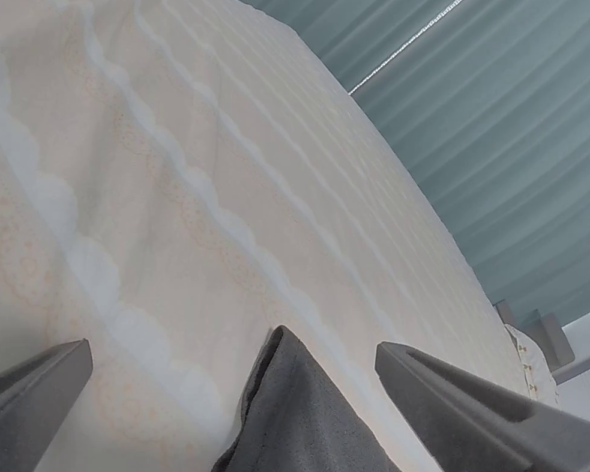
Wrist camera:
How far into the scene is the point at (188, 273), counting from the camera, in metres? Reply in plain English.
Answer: That's 0.115 metres.
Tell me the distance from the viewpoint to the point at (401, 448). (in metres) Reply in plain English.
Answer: It's 0.175 metres away.
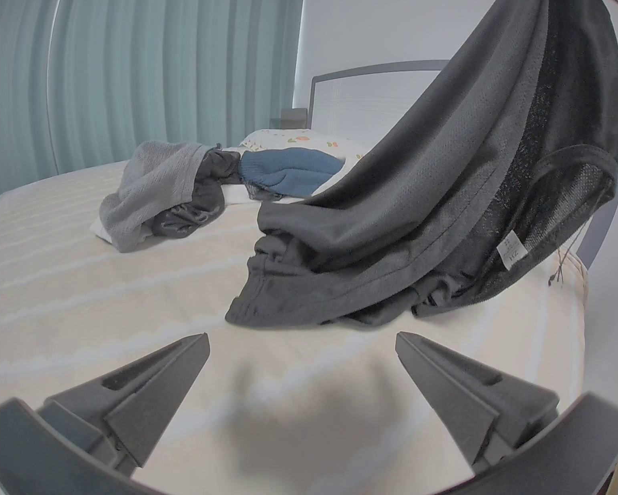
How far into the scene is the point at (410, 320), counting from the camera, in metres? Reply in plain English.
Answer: That's 0.188 metres.
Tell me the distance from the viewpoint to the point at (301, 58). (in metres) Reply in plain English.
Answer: It's 1.111 metres away.
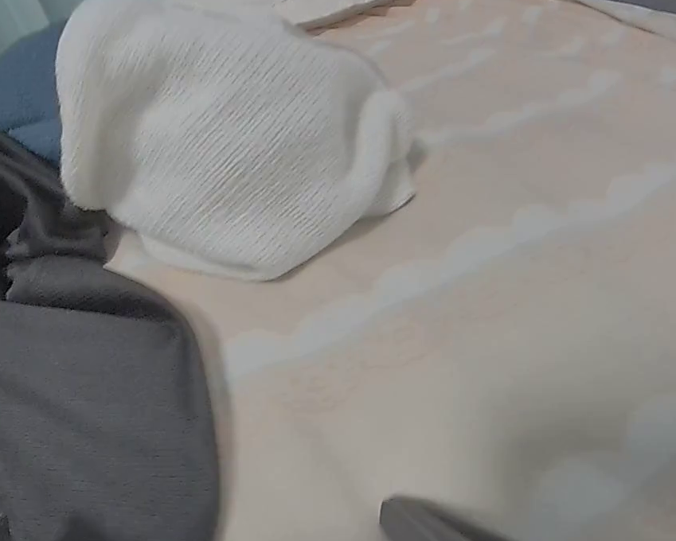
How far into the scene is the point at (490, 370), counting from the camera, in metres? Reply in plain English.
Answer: That's 0.112 metres.
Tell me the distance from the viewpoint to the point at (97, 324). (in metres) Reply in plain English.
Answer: It's 0.111 metres away.
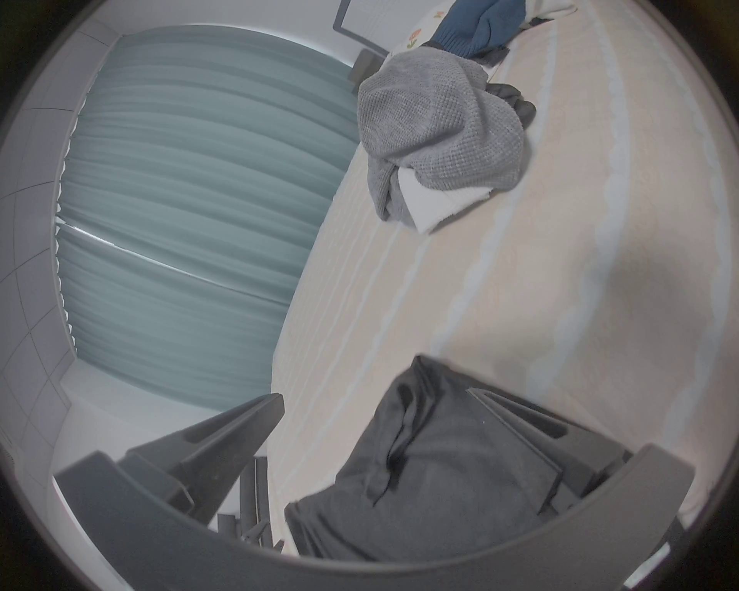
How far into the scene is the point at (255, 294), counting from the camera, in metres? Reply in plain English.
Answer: That's 1.299 metres.
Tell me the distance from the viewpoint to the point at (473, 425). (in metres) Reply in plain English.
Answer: It's 0.099 metres away.
